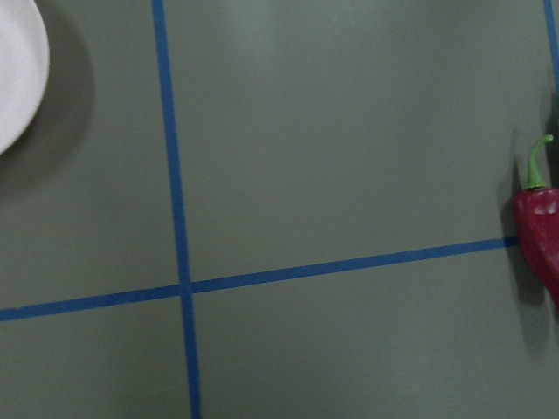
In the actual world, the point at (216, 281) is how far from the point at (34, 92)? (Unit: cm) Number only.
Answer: 21.0
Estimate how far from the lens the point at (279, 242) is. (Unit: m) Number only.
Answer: 0.361
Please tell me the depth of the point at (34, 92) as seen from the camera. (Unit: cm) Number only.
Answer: 31.7
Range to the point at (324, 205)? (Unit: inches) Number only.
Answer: 14.5
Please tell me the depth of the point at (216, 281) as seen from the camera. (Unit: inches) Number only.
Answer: 13.8
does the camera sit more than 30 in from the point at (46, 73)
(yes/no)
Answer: no
